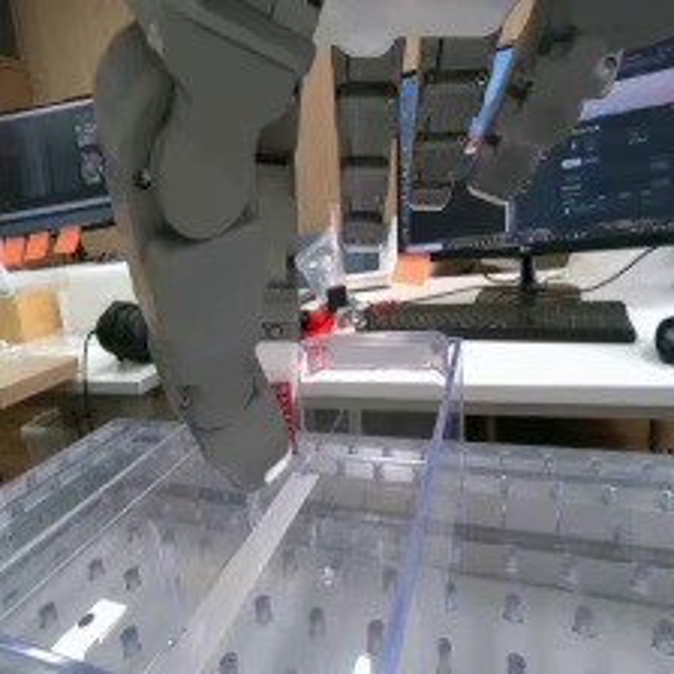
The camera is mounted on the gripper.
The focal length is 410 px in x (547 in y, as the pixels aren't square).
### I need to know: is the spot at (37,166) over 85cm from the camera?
Yes.

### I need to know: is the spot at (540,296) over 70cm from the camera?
Yes.

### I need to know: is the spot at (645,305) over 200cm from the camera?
No.

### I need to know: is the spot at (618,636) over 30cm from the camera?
No.

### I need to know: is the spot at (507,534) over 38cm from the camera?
No.

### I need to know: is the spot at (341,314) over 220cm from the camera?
No.

